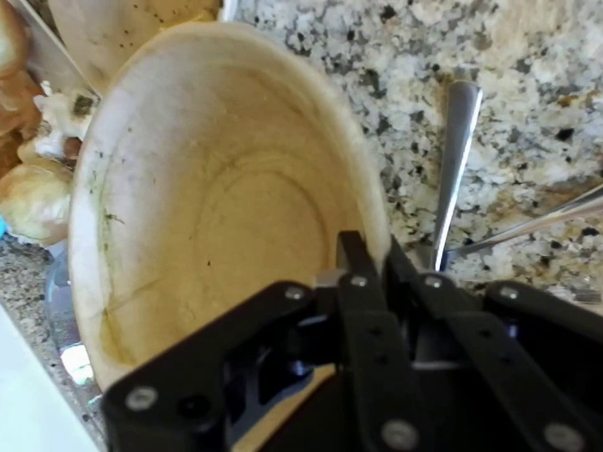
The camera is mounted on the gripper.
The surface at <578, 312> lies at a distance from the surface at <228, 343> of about 85 millimetres.
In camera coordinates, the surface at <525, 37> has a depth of 258 millimetres.
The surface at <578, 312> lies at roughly 115 millimetres from the camera.
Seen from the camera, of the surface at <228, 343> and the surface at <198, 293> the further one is the surface at <198, 293>.
